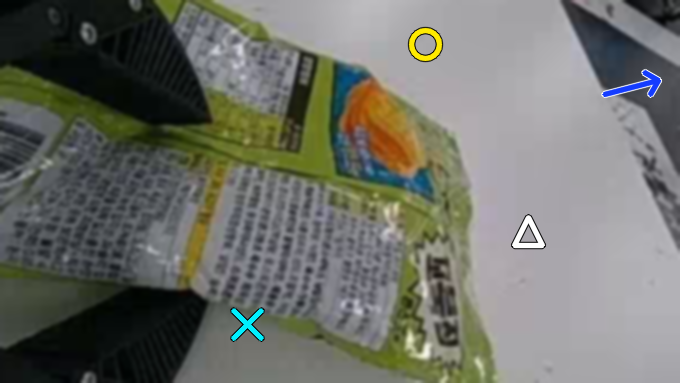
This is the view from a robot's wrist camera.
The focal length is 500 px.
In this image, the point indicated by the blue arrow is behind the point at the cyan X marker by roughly 2942 mm.
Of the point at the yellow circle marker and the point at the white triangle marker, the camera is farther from the point at the yellow circle marker.
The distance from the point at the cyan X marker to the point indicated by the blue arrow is 3719 mm.
